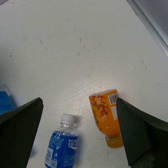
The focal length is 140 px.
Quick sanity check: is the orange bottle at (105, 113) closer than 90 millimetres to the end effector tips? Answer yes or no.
no
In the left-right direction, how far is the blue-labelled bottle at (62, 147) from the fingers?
About 4.0 centimetres left.
